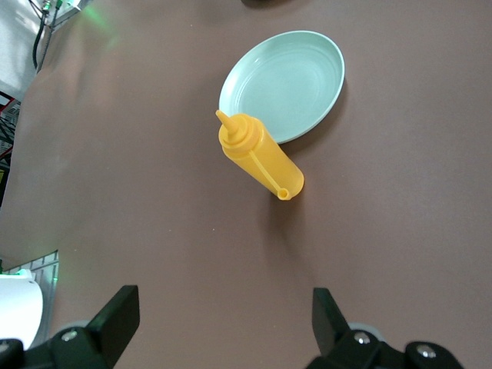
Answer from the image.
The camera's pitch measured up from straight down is 35°.
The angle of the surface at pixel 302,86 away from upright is 88°.
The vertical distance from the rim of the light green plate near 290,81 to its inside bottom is 22 millimetres.
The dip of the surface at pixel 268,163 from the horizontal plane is 90°.
